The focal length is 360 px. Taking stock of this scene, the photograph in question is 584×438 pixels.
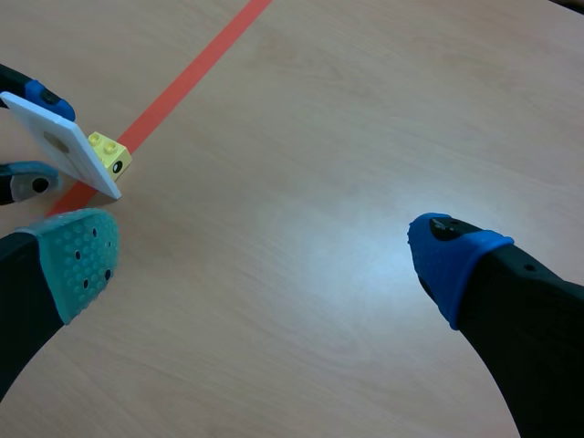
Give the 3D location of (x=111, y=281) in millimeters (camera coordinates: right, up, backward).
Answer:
(-142, -49, -270)

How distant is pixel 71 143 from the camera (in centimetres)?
23.3

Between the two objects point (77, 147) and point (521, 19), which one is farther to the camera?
point (521, 19)

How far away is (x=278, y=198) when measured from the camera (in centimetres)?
31.5

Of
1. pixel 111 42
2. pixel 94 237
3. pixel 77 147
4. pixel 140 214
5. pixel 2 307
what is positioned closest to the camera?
pixel 2 307

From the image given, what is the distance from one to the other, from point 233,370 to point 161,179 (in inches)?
6.66

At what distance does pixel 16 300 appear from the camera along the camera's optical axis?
0.241 feet

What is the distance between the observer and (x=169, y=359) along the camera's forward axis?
0.833ft

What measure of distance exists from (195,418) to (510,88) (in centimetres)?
45.5

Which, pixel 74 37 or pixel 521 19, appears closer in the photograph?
pixel 74 37

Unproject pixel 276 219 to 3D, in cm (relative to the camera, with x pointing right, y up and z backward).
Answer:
(-1.8, -0.2, -30.7)

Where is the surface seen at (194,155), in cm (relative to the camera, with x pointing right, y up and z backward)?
(-9.3, 5.6, -32.2)

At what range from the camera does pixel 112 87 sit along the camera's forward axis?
34.2 cm

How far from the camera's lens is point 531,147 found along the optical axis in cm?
37.3

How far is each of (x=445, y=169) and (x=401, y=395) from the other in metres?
0.210

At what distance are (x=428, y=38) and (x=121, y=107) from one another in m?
0.351

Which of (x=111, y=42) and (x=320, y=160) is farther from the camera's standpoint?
(x=111, y=42)

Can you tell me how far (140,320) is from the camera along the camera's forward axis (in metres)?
0.262

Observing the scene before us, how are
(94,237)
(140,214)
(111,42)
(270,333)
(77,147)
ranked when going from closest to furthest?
(94,237) < (77,147) < (270,333) < (140,214) < (111,42)

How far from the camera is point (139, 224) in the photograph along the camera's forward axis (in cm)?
29.1

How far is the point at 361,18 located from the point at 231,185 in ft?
0.891

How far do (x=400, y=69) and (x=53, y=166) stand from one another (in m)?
0.356

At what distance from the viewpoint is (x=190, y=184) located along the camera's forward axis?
310 mm
